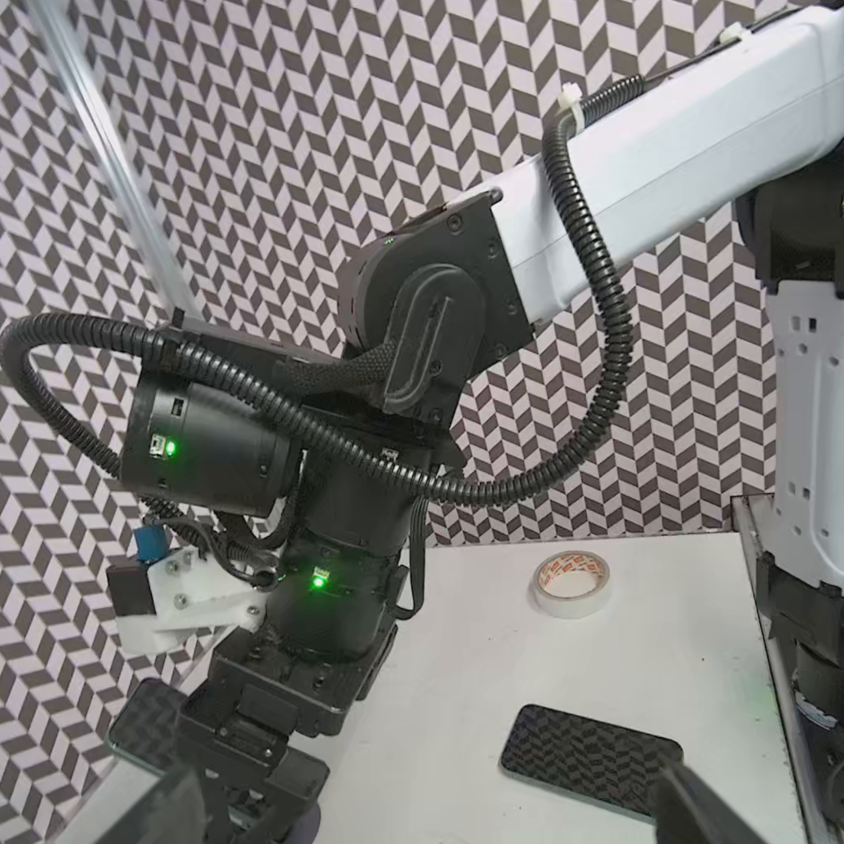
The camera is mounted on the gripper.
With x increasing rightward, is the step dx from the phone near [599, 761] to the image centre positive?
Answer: no
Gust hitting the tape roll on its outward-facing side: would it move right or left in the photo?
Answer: left
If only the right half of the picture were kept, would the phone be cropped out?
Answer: no
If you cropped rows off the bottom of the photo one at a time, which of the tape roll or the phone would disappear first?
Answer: the phone
